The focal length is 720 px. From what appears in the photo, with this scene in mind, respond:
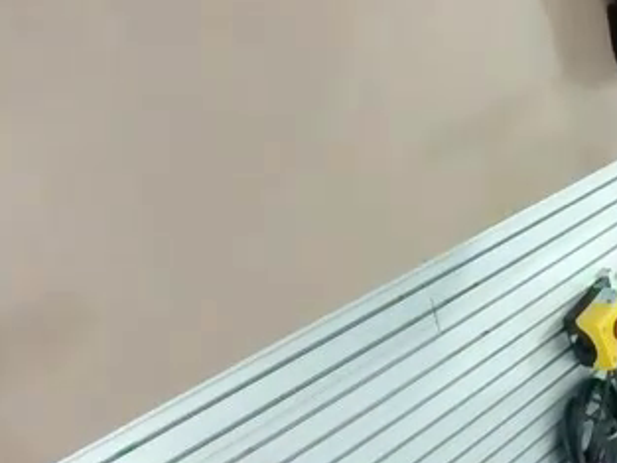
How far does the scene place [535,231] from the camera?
82.0cm

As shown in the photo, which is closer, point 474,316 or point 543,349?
point 474,316

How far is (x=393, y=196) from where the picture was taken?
0.523 meters

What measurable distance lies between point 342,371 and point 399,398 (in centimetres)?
8.4

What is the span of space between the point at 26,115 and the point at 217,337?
0.183 meters

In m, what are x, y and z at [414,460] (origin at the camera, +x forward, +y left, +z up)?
(0.740, -0.114, -0.246)

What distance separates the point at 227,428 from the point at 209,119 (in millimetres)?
301

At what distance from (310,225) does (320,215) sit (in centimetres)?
1.0

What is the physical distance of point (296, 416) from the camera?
65.5 centimetres

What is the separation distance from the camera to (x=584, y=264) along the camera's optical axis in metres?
0.878

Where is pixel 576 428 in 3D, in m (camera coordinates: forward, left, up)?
(0.856, -0.346, -0.251)

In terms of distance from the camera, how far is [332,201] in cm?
49.5

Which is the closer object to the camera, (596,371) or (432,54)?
(432,54)

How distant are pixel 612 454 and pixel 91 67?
84.2 centimetres

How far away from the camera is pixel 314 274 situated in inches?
19.30

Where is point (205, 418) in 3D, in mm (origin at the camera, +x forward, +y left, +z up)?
(604, 91, -161)

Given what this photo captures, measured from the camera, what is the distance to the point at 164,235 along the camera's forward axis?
429 millimetres

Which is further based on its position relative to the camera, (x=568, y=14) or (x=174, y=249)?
(x=568, y=14)

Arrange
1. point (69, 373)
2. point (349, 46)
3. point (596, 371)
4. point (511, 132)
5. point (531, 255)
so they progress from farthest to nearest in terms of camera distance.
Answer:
point (596, 371), point (531, 255), point (511, 132), point (349, 46), point (69, 373)

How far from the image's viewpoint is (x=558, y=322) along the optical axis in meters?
0.858

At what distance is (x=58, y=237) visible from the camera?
39.3cm

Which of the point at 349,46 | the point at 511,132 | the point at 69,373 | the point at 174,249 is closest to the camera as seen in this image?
the point at 69,373

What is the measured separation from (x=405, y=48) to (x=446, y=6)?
58 millimetres
